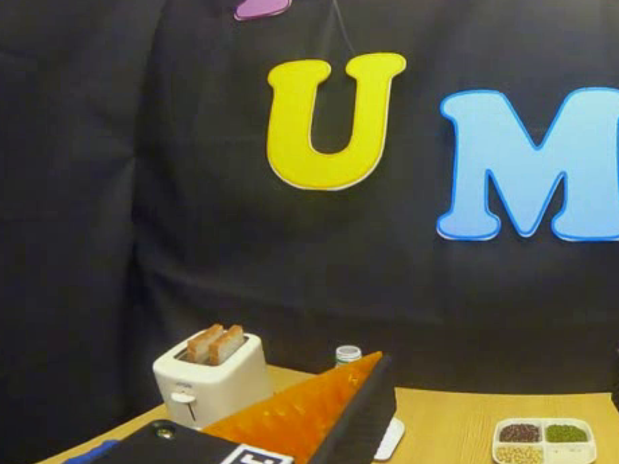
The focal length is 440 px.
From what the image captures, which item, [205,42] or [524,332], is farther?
[205,42]

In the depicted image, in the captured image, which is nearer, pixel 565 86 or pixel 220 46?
pixel 565 86

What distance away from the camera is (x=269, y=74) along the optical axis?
2.870ft

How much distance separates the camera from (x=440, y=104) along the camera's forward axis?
2.305 feet

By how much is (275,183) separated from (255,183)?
5.2 centimetres

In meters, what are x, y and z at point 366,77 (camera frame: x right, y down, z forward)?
(0.090, -0.323, 0.767)

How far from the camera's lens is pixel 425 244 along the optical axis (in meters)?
0.753

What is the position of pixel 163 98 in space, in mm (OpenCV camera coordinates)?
(-401, -351, 1043)

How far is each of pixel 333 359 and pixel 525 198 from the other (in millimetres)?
538

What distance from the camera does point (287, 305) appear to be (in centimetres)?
92.2

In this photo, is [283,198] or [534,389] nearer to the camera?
[534,389]

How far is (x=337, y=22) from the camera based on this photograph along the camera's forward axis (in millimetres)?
789

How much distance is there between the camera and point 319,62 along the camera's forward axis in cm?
81.4

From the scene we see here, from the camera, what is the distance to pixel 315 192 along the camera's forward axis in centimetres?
84.8

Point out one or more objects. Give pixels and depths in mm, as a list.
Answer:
- divided dish [542,444]: 524 mm
- toaster [213,373]: 593 mm

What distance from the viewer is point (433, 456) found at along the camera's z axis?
57.1cm

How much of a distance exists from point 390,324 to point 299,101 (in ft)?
1.699

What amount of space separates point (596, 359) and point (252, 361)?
1.940ft
